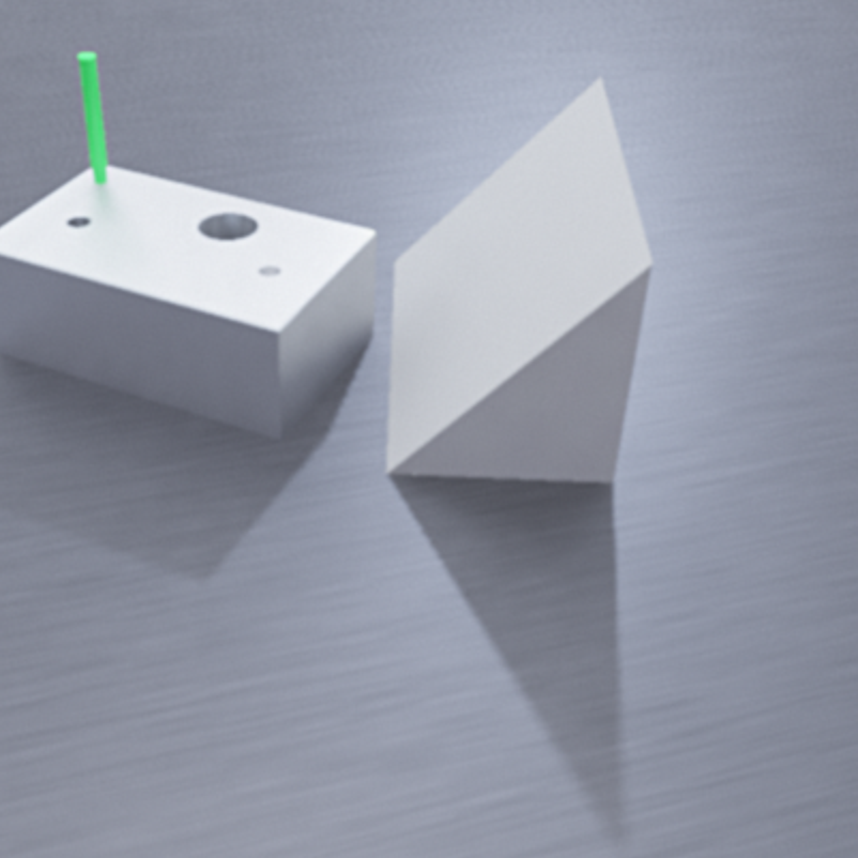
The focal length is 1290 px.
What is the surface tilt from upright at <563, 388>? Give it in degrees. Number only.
0

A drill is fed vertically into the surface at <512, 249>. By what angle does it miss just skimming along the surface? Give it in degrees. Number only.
42

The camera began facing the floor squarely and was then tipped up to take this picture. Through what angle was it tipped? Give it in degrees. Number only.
53

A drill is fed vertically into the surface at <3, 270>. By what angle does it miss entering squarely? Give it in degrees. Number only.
90

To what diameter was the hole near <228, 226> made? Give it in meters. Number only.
0.017

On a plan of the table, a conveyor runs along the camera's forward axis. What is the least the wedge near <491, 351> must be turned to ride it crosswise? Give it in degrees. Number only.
90

